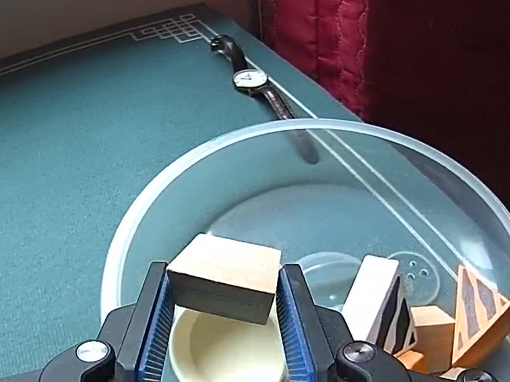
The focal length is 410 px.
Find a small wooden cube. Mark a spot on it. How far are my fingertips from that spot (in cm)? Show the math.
Where the fingertips would meet: at (220, 274), depth ≈ 13.1 cm
Small wooden cube: at (220, 276), depth ≈ 10.8 cm
Forward = object depth − fingertip depth = 10.8 − 13.1 = -2.3 cm
Right of the fingertips ≈ 0.0 cm
Down from the fingertips ≈ -0.5 cm
Total distance = √(forward² + right² + down²) = √((-2.3)² + 0.0² + (-0.5)²) = 2.4 cm
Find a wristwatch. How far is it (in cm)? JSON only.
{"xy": [249, 80], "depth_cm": 35.0}
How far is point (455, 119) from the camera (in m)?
0.389
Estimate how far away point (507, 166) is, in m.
0.564
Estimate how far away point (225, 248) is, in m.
0.123
